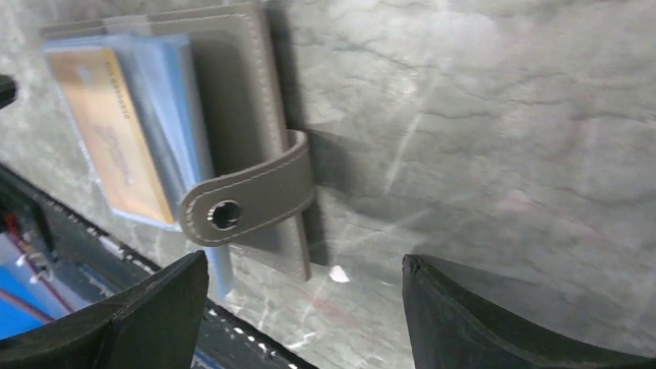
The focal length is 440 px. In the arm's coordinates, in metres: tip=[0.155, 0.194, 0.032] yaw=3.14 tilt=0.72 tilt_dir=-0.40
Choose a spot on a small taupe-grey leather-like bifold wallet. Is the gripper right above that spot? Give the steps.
Small taupe-grey leather-like bifold wallet: pixel (243, 207)
Where the gripper would land: (343, 228)
Gap right in the image ≈ -0.010 m
Gap up in the image ≈ 0.025 m
Image right, in the arm's axes = (cos(yaw), sin(yaw)) = (cos(3.14), sin(3.14)) = (-1.000, 0.002)
Image up, in the arm's axes = (-sin(yaw), cos(yaw)) = (-0.002, -1.000)
Move = gap right * image right + gap up * image up = -0.010 * (-1.000, 0.002) + 0.025 * (-0.002, -1.000) = (0.010, -0.025) m
Target = tip + move = (0.155, 0.194) + (0.010, -0.025) = (0.165, 0.169) m
Distance to move = sqrt(0.010^2 + (-0.025)^2) = 0.027 m
Lined up (within 0.02 m)? 0.027 >= 0.02, so no
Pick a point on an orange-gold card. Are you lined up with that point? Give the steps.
Orange-gold card: pixel (87, 71)
Where the gripper would land: (343, 228)
Gap right in the image ≈ -0.126 m
Gap up in the image ≈ 0.040 m
Image right, in the arm's axes = (cos(yaw), sin(yaw)) = (cos(3.14), sin(3.14)) = (-1.000, 0.002)
Image up, in the arm's axes = (-sin(yaw), cos(yaw)) = (-0.002, -1.000)
Move = gap right * image right + gap up * image up = -0.126 * (-1.000, 0.002) + 0.040 * (-0.002, -1.000) = (0.126, -0.040) m
Target = tip + move = (0.155, 0.194) + (0.126, -0.040) = (0.281, 0.154) m
Distance to move = sqrt(0.126^2 + (-0.040)^2) = 0.132 m
Lined up (within 0.02 m)? 0.132 >= 0.02, so no
